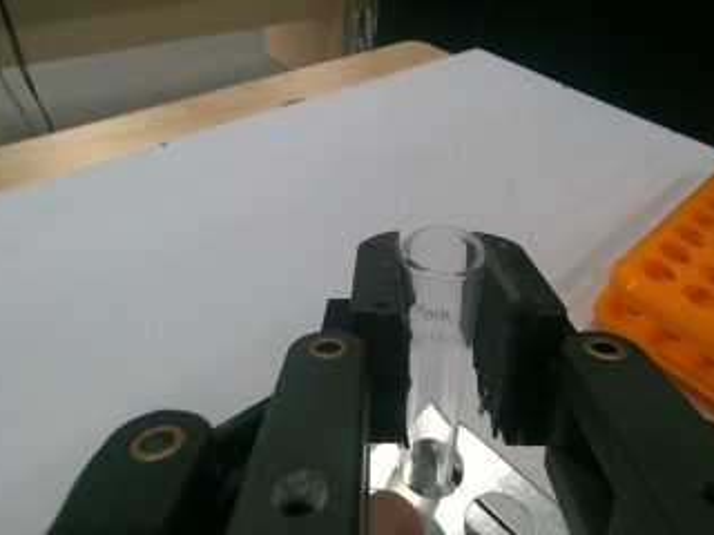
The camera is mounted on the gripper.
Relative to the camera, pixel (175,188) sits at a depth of 0.34 meters.
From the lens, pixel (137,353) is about 0.24 meters away.
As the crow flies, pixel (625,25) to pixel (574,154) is 0.79 meters.
